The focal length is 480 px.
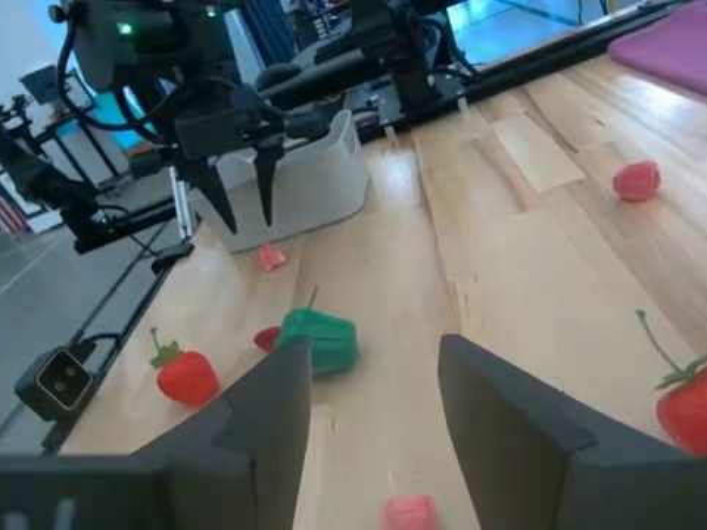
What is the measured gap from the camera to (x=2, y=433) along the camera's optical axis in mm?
2113

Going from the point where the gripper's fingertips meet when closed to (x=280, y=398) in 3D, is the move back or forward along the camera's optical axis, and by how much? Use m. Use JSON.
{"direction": "back", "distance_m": 0.037}

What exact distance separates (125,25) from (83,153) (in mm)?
5030

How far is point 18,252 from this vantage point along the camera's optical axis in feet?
15.580

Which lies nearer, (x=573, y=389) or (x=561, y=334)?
(x=573, y=389)

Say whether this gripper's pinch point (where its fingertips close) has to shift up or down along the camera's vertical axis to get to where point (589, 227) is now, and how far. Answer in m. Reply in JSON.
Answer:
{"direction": "up", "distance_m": 0.047}

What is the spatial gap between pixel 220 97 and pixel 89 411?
297 mm

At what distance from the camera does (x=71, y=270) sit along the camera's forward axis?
12.164ft

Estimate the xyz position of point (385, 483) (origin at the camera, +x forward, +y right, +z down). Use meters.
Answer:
(0.249, 0.016, 0.115)

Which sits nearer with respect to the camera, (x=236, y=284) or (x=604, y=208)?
(x=604, y=208)

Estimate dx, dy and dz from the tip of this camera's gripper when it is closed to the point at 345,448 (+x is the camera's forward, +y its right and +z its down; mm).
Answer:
(167, -12, 87)

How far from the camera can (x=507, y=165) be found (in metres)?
0.485

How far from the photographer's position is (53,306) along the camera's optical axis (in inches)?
125.95

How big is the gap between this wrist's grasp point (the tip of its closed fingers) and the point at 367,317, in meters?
0.261

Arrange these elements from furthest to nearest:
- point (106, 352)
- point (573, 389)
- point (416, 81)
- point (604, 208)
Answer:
point (416, 81), point (106, 352), point (604, 208), point (573, 389)

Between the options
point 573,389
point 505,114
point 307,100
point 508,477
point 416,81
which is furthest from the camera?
point 307,100

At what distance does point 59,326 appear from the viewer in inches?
113.12

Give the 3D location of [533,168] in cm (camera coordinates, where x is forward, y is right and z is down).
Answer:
(46.1, 17.2, -9.2)

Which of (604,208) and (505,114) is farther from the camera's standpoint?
(505,114)

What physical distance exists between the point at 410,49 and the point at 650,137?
1.122ft

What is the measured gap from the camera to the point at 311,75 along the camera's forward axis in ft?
3.526

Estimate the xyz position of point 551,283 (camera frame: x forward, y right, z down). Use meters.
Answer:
(0.324, 0.133, 0.012)

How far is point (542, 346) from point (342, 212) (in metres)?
0.293

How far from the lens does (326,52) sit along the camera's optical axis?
3.643ft

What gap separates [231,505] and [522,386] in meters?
0.051

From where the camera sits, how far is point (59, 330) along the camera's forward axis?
111.46 inches

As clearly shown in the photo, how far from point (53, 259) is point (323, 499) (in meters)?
4.700
